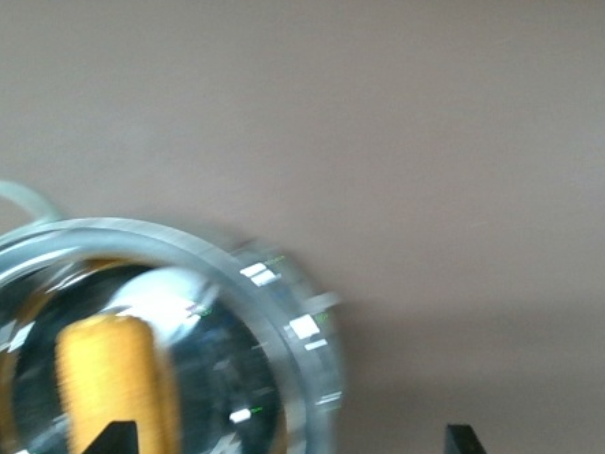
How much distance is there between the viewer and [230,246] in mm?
412

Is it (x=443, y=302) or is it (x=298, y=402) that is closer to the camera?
(x=298, y=402)

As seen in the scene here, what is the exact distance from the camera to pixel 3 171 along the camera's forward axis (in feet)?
1.36

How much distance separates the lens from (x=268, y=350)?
0.27 metres

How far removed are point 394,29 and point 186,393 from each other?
309 millimetres

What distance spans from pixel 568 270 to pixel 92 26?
41.8 cm

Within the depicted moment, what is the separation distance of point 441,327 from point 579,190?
156 mm

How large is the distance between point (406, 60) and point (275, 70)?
0.337 feet

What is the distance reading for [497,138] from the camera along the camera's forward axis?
412 millimetres

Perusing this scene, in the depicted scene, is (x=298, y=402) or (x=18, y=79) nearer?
(x=298, y=402)

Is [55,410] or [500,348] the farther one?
[500,348]

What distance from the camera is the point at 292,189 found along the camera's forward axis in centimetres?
41.3

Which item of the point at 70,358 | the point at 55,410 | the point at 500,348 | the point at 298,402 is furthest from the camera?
the point at 500,348

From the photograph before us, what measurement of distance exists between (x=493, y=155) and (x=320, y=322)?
0.622ft

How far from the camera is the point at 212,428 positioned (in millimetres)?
344

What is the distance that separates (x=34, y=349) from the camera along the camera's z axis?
1.065ft

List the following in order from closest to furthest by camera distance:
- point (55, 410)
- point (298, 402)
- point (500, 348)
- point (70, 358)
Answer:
point (298, 402)
point (70, 358)
point (55, 410)
point (500, 348)

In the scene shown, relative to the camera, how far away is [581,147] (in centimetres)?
41.2

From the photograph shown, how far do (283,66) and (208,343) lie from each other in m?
0.22

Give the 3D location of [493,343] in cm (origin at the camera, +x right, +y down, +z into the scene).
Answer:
(15.2, 9.3, 41.0)

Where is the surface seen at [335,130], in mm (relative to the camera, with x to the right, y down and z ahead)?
(26, -75, 413)

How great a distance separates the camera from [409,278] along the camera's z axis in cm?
41.1

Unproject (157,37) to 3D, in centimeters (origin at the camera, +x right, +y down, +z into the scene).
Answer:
(-11.1, -14.5, 41.6)
